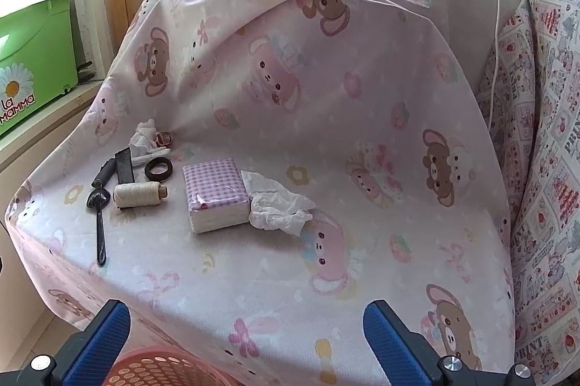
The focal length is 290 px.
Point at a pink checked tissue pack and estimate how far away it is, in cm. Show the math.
Pixel: (217, 197)
Edges: (187, 200), (245, 189)
Size in the image = √((245 - 187)² + (200 - 189)²) = 59 px
True size ≈ 5.0 cm
Depth = focal length × true size / size in the image = 290 × 5.0 / 59 = 24.6 cm
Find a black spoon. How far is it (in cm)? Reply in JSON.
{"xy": [98, 197], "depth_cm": 28.6}
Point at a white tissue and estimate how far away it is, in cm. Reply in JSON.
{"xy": [277, 207], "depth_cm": 24.7}
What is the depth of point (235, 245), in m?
0.241
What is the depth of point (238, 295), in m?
0.205
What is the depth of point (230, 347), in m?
0.181
